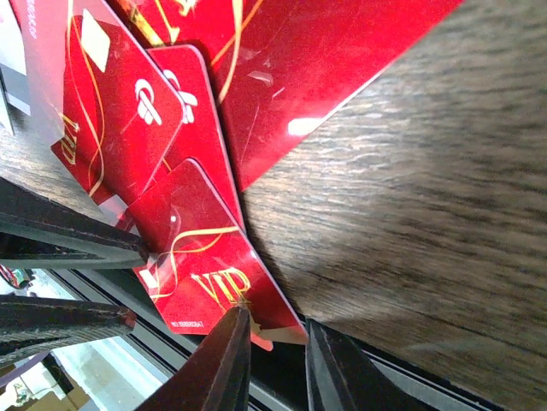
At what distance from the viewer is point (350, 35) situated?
4.3cm

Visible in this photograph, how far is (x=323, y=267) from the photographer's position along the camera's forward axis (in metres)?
0.068

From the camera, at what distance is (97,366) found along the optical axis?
0.363 meters

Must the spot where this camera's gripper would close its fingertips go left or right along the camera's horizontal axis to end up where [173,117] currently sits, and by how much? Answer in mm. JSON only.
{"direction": "left", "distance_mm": 23}

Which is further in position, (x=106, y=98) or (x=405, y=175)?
(x=106, y=98)

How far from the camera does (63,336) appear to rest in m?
0.094

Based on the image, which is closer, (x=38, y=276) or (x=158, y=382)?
(x=158, y=382)

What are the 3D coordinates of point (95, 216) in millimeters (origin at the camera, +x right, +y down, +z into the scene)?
(-78, 5, 146)

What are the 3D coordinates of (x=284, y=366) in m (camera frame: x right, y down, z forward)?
(0.004, 0.055, 0.112)

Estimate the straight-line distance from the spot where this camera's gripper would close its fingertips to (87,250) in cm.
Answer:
6.6

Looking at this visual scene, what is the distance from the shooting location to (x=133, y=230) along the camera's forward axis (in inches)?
4.64

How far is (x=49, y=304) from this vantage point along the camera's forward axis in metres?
0.089

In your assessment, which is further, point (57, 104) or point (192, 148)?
point (57, 104)

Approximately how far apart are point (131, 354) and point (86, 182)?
14.3cm

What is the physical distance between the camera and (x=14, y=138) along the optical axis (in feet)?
0.549

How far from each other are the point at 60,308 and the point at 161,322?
66mm

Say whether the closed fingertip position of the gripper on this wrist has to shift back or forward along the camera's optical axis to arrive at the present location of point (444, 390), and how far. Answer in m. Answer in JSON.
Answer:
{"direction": "back", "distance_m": 0.022}

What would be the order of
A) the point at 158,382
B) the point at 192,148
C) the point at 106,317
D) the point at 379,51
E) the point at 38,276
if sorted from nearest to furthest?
the point at 379,51
the point at 192,148
the point at 106,317
the point at 158,382
the point at 38,276

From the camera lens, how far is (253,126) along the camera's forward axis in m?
0.061

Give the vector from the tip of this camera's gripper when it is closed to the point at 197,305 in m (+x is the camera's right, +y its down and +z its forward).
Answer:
(-0.027, -0.001, 0.018)

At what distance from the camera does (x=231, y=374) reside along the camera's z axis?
6.4cm

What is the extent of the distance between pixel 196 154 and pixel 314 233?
0.031 meters

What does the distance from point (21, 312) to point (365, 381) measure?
8.6 cm

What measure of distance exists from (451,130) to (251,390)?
0.113 metres

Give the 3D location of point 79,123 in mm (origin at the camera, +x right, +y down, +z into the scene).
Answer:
(-60, -25, 103)

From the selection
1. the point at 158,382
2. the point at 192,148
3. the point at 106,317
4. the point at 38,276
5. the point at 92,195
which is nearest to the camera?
the point at 192,148
